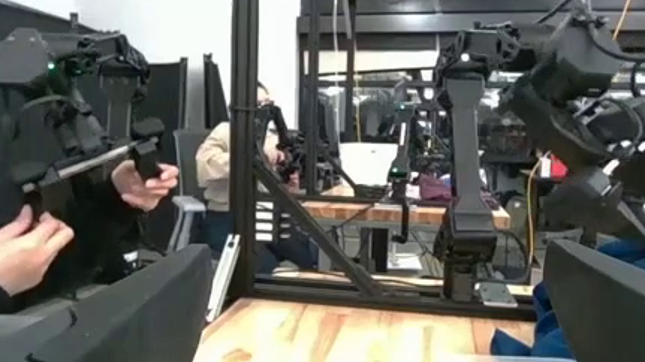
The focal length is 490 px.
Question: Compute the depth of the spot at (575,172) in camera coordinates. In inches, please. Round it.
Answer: 19 inches.

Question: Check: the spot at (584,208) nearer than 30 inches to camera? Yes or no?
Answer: Yes.

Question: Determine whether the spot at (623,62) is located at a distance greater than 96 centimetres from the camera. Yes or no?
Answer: No.

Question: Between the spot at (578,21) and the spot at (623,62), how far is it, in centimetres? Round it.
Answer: 6 centimetres.

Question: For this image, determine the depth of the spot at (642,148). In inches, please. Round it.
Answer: 19 inches.

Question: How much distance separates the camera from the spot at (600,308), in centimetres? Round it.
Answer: 8 centimetres.

